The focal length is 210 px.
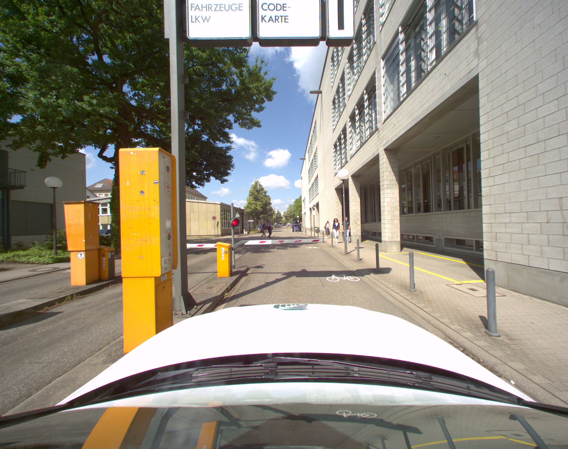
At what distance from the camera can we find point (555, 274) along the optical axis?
11.6 feet

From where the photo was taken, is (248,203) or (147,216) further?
(248,203)

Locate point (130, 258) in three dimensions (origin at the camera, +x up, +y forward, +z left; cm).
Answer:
(-39, 239, 177)

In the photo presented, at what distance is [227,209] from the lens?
34998 millimetres

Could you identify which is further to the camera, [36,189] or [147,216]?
[36,189]

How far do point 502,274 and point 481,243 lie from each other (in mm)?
752

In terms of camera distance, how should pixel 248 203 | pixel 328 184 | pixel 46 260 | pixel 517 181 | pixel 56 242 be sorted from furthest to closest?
pixel 248 203, pixel 328 184, pixel 56 242, pixel 46 260, pixel 517 181

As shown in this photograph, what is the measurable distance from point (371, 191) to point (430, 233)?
10599mm

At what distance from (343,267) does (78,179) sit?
22790 mm

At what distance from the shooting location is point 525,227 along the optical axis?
13.1 ft

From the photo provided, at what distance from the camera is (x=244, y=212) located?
46927 millimetres

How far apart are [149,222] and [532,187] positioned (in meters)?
6.19

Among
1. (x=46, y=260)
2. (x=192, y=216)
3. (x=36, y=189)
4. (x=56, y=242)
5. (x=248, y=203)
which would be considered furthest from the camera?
(x=248, y=203)

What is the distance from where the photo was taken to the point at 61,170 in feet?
54.2

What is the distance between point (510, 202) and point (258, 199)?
45429 mm

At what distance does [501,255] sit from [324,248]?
8.80 m

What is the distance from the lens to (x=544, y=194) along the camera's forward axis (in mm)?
3688

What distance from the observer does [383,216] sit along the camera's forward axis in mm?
10035

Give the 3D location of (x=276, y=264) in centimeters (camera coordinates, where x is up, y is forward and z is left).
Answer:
(-152, 791, 45)

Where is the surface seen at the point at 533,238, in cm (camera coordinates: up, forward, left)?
(-27, 385, -445)

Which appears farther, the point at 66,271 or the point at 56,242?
the point at 56,242

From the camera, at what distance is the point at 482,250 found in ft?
16.0

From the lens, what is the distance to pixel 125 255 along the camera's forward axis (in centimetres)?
236
